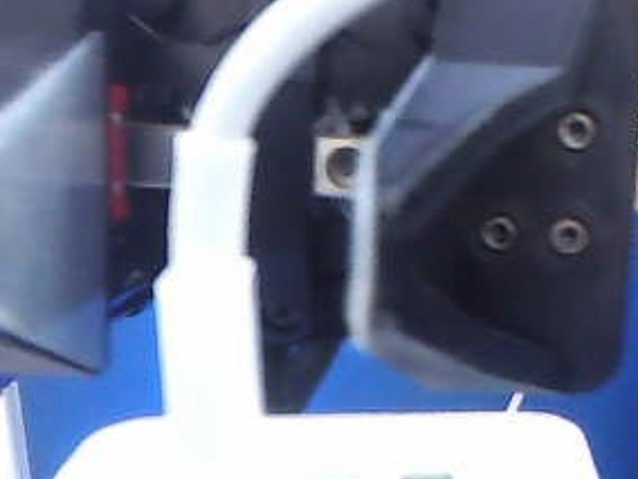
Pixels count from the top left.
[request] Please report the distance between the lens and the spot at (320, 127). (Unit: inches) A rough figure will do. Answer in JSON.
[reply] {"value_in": 7}
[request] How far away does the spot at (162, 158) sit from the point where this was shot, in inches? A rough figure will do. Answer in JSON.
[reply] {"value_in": 7}
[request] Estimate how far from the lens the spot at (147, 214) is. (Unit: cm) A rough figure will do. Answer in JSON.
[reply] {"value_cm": 18}
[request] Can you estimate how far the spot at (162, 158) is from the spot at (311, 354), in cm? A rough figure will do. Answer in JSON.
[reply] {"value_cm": 4}
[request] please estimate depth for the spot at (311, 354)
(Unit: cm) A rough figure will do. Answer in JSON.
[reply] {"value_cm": 18}
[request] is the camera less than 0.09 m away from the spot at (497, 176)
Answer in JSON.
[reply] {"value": false}
